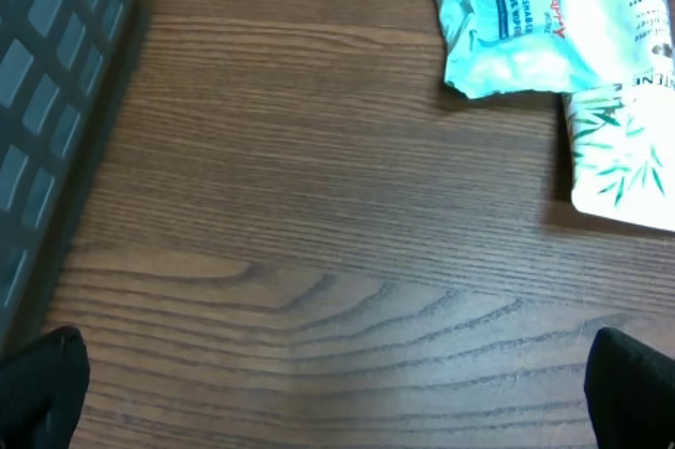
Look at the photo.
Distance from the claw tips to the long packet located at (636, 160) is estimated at 20.0 cm.
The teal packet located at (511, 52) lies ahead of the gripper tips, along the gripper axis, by 18.6 cm.
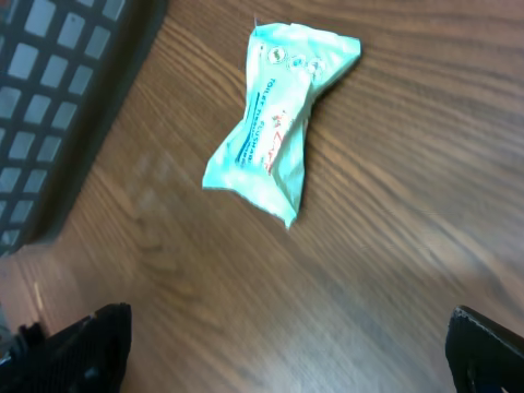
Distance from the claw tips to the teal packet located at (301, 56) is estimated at 17.8 cm.
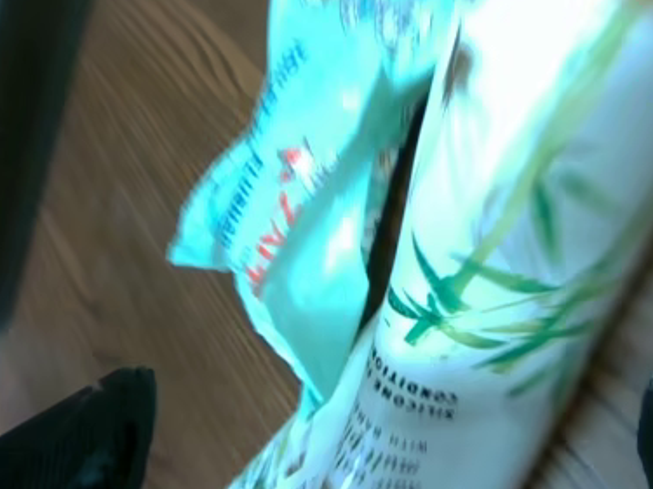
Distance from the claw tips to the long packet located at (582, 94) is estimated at 5.8 cm.
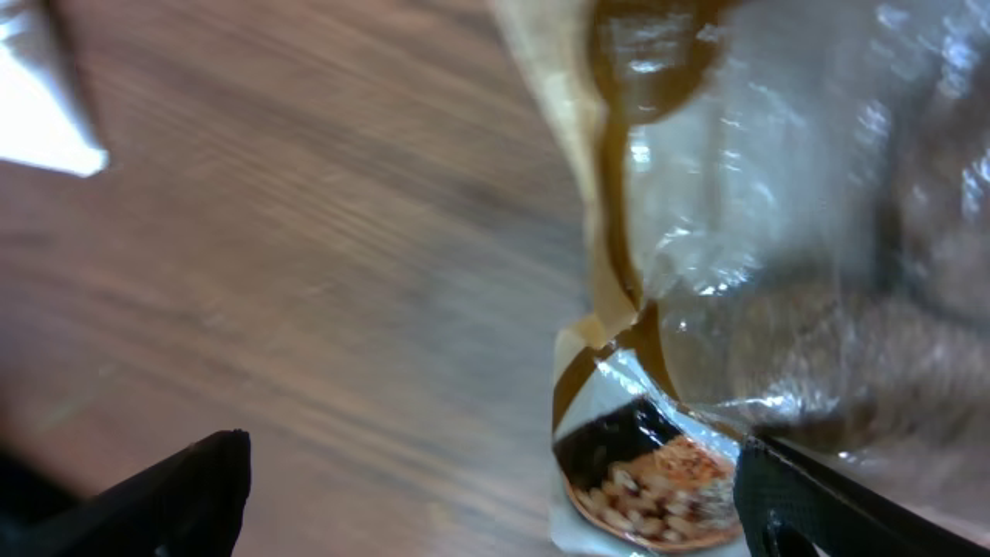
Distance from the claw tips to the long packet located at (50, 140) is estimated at 17.1 cm.
